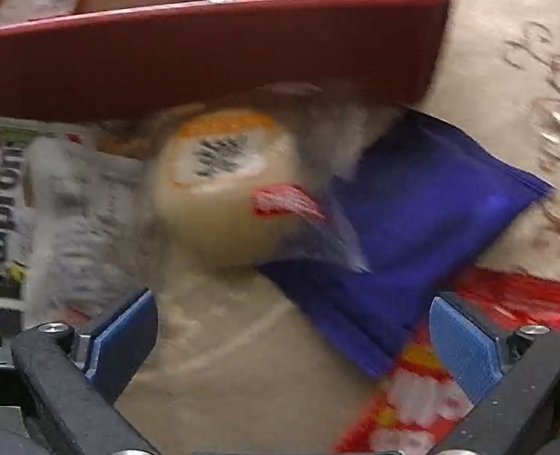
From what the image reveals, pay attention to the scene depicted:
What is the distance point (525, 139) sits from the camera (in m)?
0.239

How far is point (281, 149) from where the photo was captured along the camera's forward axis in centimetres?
19.5

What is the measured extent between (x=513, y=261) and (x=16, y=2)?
0.305 meters

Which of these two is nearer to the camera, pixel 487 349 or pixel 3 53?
pixel 487 349

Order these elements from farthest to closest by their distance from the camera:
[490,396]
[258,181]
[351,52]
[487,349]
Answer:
[351,52] > [258,181] > [487,349] > [490,396]

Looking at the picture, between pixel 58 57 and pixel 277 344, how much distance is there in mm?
149

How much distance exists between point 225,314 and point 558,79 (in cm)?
19.9

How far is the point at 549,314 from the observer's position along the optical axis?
192 mm

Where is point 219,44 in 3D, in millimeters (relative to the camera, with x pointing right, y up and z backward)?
(-24, 72, -209)

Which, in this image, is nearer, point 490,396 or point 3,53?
point 490,396

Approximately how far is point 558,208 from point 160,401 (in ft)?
0.614

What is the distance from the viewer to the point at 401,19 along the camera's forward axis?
19.7 centimetres

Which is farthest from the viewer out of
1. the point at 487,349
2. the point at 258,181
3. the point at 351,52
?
the point at 351,52

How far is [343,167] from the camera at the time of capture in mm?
211

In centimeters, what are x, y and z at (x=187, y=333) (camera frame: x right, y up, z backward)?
(-3.7, -4.3, -21.8)

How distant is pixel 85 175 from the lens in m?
0.217

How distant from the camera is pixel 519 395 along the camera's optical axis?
72 mm

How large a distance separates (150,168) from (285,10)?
91 millimetres

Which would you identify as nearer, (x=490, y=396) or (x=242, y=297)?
(x=490, y=396)

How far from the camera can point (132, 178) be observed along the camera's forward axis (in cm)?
22.8

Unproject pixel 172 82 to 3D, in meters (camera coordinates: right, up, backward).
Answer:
(-0.047, 0.063, -0.232)

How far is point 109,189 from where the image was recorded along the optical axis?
0.718ft

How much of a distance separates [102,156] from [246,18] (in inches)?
3.37
